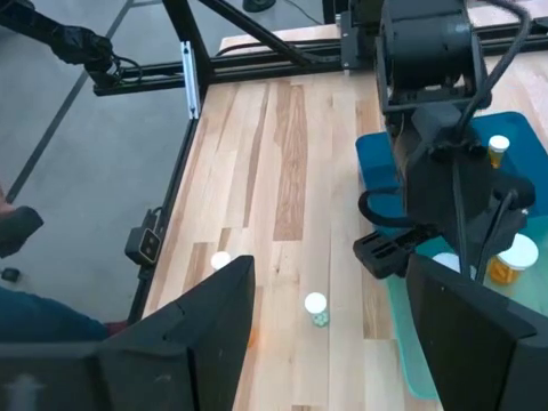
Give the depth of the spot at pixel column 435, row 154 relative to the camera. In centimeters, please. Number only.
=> 24.3
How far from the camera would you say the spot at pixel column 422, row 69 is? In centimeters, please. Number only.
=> 28.4
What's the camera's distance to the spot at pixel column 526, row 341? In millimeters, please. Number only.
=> 56
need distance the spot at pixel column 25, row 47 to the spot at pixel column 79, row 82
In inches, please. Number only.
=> 38.7
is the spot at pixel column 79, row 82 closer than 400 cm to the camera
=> Yes
